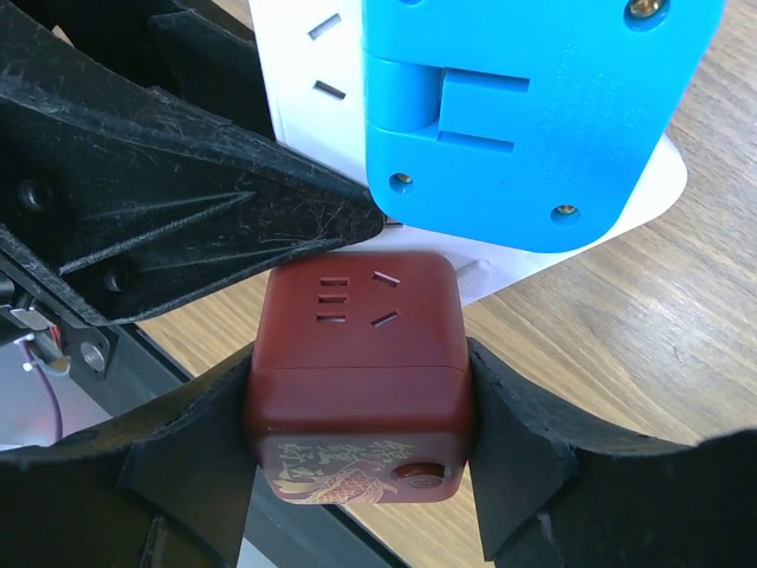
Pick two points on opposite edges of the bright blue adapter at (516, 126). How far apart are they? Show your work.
True size ≈ 5.2 cm
Endpoints: (367, 126), (665, 126)
Size in the image = 665 - 367 = 298 px
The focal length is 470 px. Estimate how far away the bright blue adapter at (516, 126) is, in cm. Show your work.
Distance = focal length · true size / size in the image = 470 · 5.2 / 298 = 8.2 cm
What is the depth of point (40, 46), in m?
0.082
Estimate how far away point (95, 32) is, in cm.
11.9
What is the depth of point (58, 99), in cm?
8.0
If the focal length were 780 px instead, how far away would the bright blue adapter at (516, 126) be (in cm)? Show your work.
Distance = focal length · true size / size in the image = 780 · 5.2 / 298 = 13.6 cm
